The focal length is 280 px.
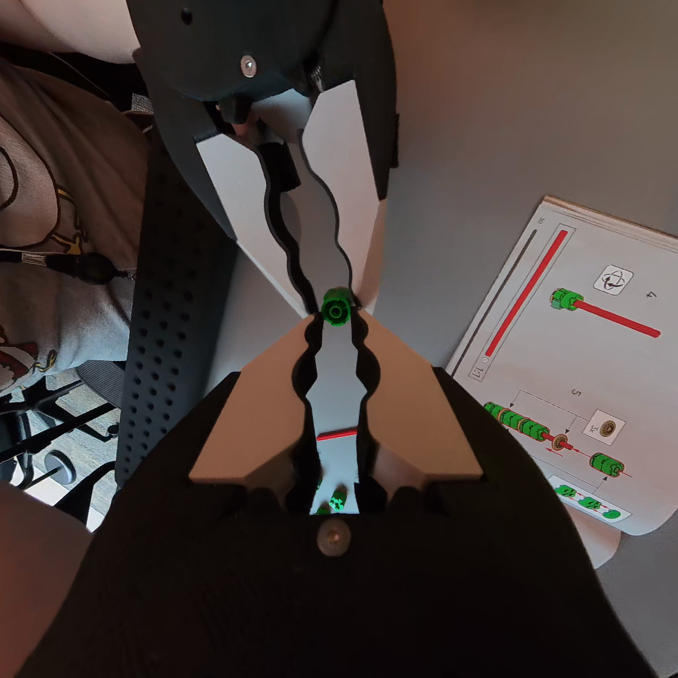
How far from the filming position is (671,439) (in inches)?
7.67

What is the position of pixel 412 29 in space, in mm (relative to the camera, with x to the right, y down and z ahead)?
(47, -197, 181)

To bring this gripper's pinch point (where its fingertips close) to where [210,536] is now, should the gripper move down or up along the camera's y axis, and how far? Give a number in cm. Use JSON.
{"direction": "down", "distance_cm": 4.8}

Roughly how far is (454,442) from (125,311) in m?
0.39

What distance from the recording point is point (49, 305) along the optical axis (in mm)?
279

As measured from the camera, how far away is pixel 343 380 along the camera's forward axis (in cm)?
26.6

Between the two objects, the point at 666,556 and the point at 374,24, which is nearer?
the point at 374,24

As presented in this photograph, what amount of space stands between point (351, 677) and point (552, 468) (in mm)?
247

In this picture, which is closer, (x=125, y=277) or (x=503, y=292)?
(x=503, y=292)

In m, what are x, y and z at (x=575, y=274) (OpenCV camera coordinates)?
(0.158, -0.043, 0.190)

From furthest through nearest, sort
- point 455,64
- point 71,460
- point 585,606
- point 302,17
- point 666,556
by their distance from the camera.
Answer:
1. point 71,460
2. point 666,556
3. point 455,64
4. point 302,17
5. point 585,606

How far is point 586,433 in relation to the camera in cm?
20.7

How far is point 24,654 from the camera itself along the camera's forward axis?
158 mm

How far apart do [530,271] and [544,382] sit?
0.271ft

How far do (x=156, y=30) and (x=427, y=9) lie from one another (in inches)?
6.79

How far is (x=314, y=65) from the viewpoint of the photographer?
0.347ft

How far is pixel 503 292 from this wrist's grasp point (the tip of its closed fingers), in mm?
133

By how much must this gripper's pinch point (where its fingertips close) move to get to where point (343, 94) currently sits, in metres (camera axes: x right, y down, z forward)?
(0.003, -0.075, -0.051)

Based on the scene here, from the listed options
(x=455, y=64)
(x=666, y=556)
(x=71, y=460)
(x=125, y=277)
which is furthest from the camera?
(x=71, y=460)

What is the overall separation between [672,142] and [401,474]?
243mm

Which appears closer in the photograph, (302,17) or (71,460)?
(302,17)

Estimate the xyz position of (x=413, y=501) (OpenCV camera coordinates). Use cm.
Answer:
(1.5, 3.3, 5.8)

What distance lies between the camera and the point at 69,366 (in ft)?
1.16

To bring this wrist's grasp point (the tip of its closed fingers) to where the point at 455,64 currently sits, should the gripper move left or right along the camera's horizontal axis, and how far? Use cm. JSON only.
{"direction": "right", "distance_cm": 7.5}

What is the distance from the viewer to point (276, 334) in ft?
0.90

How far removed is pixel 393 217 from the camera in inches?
8.47

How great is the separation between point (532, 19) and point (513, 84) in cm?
3.1
